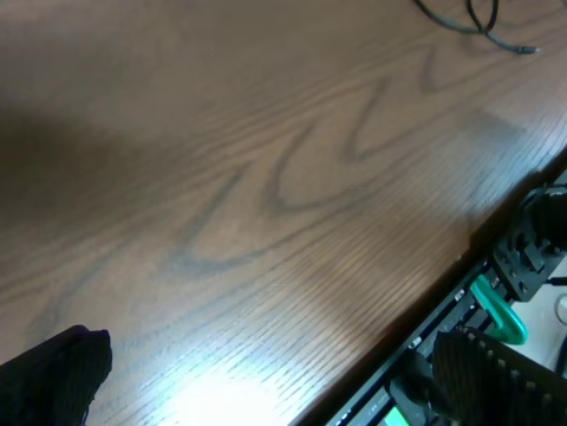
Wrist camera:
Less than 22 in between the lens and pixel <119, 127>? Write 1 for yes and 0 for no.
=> 1
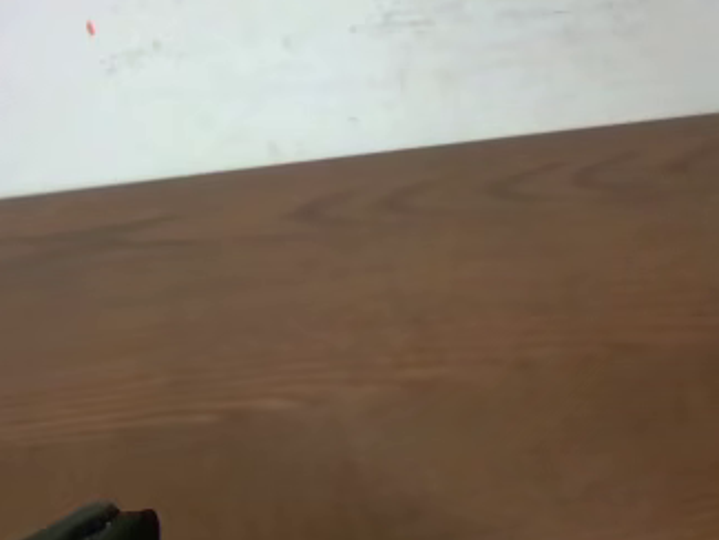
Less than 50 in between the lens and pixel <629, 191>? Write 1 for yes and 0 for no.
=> 1
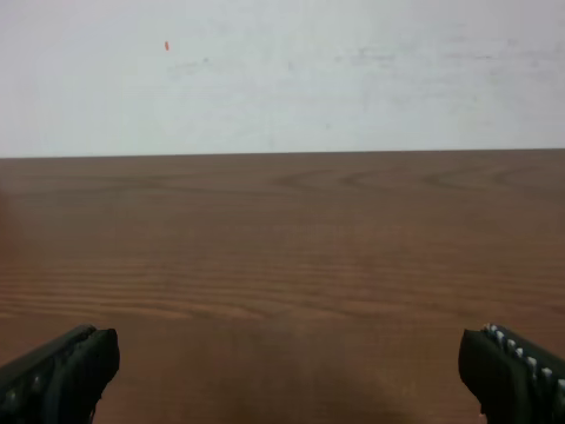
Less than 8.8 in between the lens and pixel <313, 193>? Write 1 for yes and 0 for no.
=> 0
